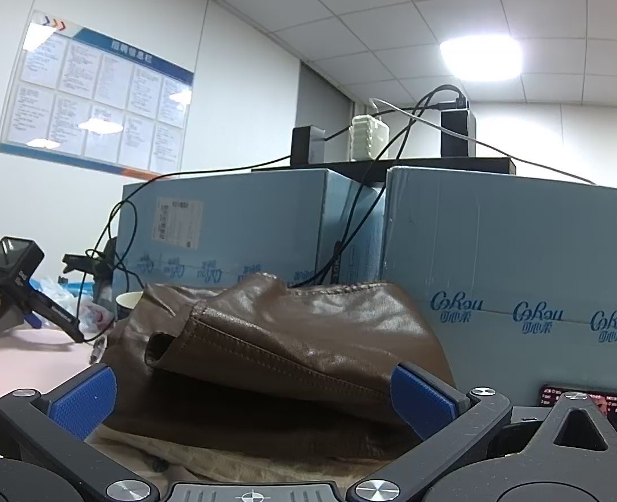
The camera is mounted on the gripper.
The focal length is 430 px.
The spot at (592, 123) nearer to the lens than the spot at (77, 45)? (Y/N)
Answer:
N
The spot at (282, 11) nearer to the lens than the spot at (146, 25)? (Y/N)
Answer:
N
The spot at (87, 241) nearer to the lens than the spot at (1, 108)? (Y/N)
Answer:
N
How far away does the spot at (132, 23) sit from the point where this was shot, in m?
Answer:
Around 2.12 metres
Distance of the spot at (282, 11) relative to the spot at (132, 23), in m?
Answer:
Around 1.13 metres
